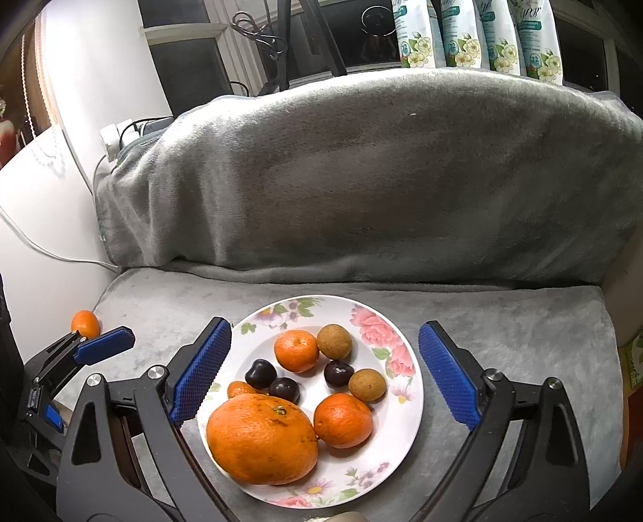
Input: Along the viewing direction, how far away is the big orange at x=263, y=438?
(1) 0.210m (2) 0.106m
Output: (2)
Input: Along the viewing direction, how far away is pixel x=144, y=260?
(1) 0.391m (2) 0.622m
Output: (1)
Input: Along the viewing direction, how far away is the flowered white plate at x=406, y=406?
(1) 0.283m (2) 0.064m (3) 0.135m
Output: (3)
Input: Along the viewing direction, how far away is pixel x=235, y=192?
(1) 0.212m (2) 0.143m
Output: (1)
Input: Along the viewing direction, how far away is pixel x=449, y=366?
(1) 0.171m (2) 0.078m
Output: (2)
